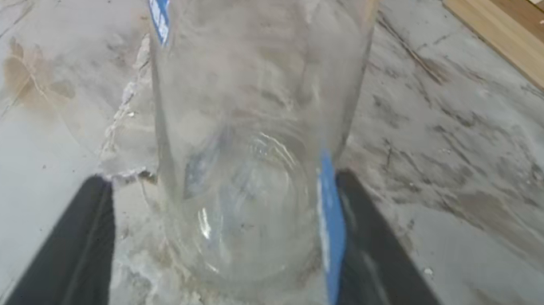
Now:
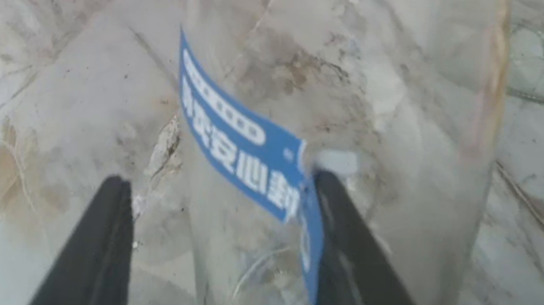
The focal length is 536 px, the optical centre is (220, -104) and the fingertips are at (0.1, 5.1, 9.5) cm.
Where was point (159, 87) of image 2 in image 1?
[138, 7]
